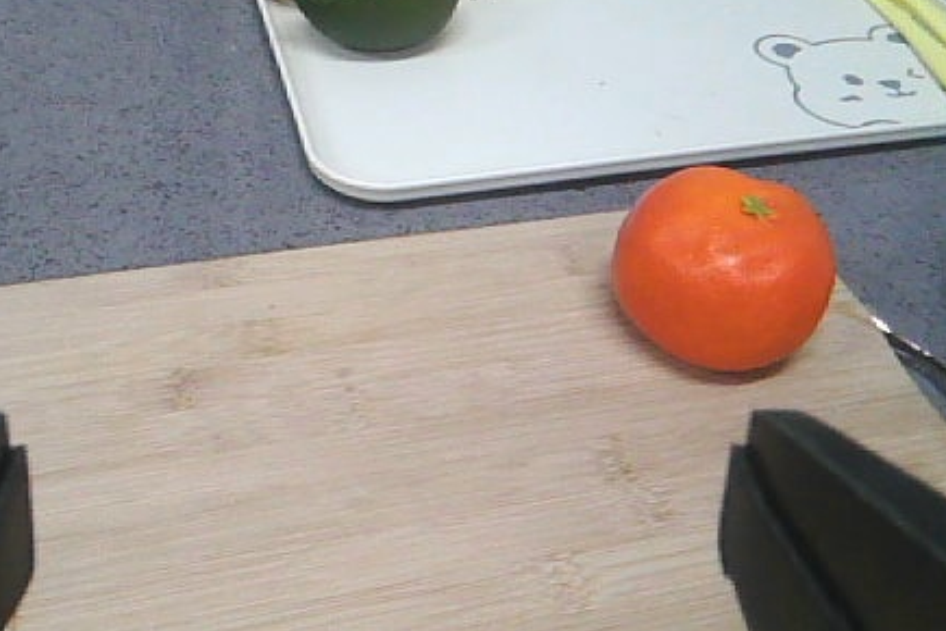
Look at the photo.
Can you estimate how wide the orange at (720, 273) actually is? Roughly is fine.
7 centimeters
Give an estimate of the distance between the tray at (644, 38) and the orange at (720, 273). Roughly is fine.
26 centimeters
Need the closer of the tray at (644, 38) and the orange at (720, 273) to the camera.
The orange
